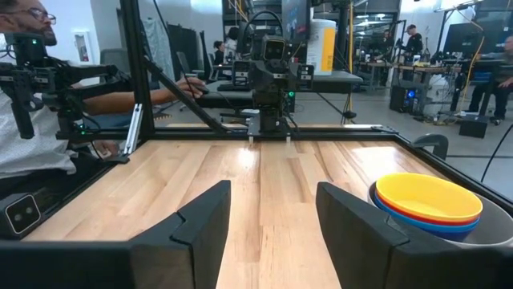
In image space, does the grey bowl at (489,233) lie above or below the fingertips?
below
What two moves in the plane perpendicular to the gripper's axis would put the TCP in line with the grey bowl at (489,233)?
288mm right / 164mm down
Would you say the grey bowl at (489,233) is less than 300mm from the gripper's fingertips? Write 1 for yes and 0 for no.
0
